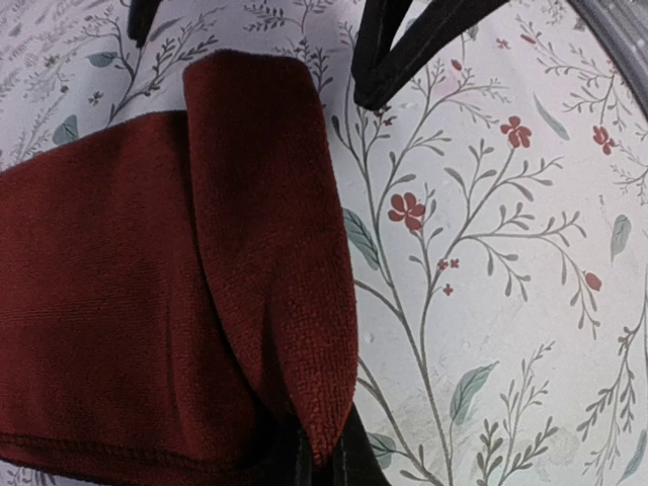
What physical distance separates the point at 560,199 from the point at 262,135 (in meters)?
0.131

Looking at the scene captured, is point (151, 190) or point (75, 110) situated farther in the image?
point (75, 110)

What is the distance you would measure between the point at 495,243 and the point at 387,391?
70 mm

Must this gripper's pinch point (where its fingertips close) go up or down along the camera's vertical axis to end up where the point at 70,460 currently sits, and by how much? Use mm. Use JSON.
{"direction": "down", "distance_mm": 32}

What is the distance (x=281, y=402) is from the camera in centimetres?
8.5

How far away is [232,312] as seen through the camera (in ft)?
0.311

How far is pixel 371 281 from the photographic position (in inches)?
4.80

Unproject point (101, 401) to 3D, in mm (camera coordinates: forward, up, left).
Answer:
(96, -58, 78)

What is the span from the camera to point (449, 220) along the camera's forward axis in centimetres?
12.9

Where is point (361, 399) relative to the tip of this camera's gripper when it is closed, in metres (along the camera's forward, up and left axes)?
(0.015, -0.003, -0.014)

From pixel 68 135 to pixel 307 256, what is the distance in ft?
0.530

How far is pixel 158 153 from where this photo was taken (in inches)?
5.10

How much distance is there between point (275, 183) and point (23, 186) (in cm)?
13.7

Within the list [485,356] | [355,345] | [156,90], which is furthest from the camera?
[156,90]

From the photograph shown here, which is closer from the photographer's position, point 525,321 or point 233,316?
point 233,316

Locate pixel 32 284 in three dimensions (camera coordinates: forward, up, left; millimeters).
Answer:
(109, -19, 121)

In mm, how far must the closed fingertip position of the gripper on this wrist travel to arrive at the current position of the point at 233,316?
39

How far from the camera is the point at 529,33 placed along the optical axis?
16.9cm

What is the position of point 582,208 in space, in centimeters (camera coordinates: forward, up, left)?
(12.9, 1.4, -12.2)

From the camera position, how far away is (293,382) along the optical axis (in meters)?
0.078

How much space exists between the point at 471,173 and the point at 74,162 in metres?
0.179

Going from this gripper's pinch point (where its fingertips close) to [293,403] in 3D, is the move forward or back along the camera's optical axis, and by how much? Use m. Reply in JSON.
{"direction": "back", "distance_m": 0.017}

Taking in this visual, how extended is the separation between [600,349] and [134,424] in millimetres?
185

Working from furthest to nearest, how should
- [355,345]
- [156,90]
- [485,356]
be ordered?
[156,90] → [485,356] → [355,345]

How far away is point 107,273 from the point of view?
11.3 cm

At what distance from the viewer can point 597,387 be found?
4.08 inches

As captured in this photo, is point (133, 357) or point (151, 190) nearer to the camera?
point (133, 357)
